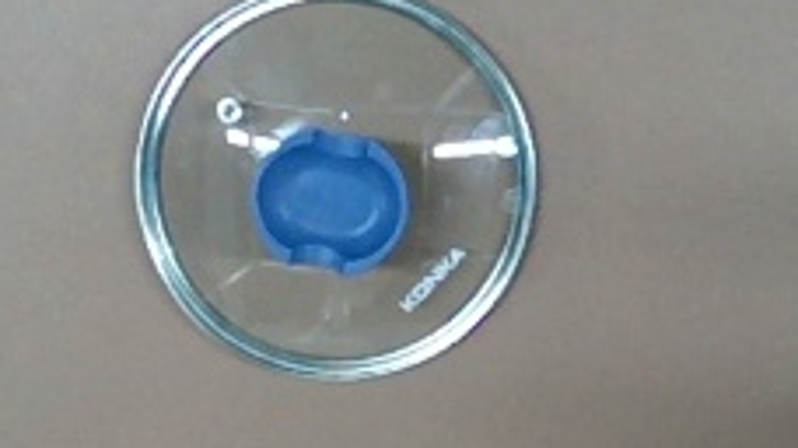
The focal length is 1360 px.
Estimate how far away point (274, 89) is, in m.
0.58
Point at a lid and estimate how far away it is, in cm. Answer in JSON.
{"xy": [337, 155], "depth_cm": 53.1}
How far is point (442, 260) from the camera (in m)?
0.59
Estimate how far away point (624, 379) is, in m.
0.61
